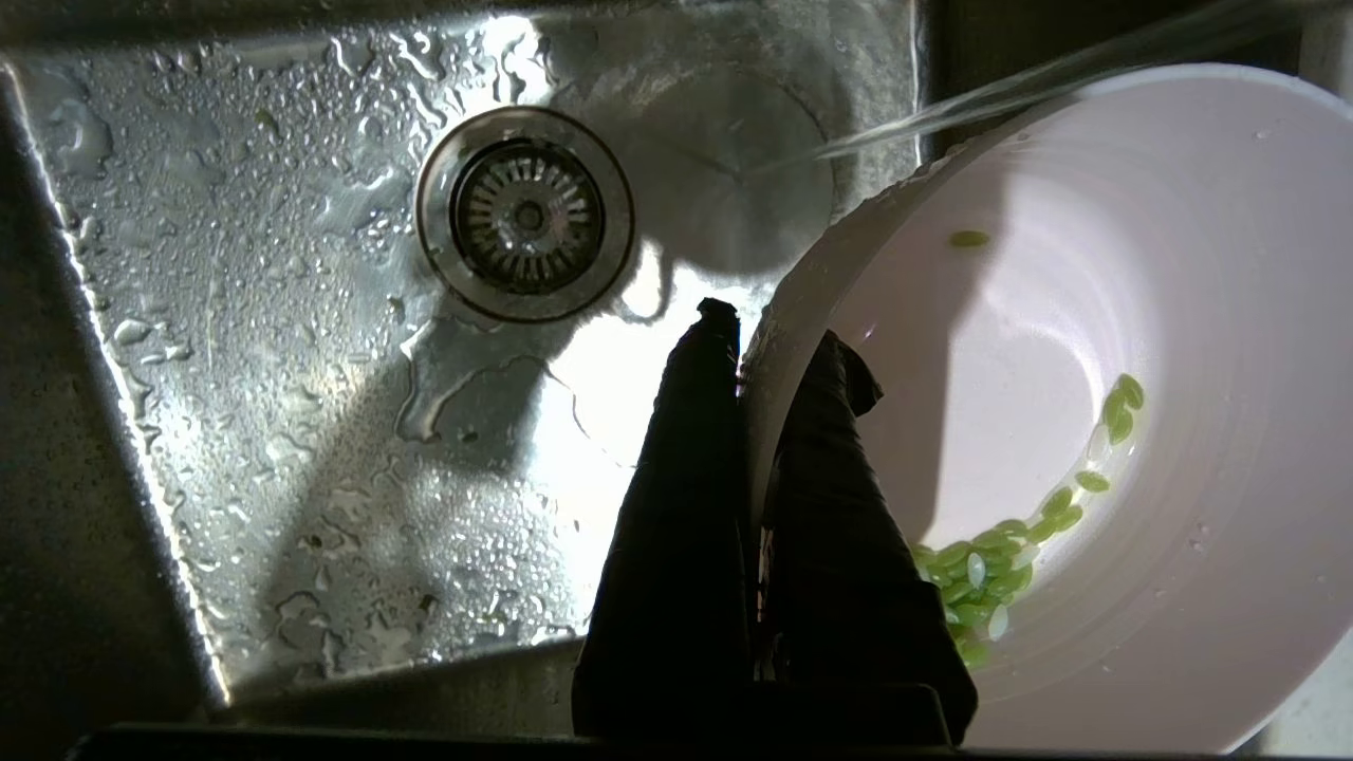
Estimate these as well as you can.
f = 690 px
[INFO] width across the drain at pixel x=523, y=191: 117 mm
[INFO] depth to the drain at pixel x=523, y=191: 379 mm
